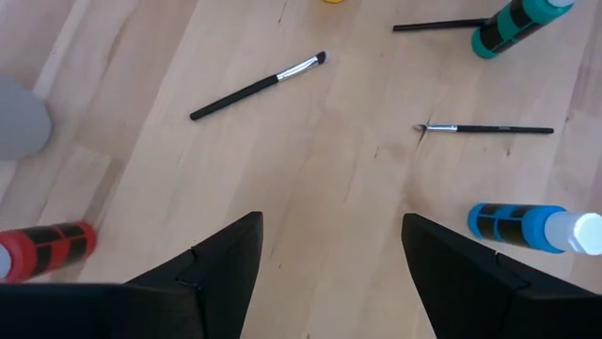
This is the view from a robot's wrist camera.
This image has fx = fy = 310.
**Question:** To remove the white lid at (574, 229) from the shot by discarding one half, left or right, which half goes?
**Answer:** right

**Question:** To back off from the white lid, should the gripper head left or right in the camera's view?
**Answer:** left

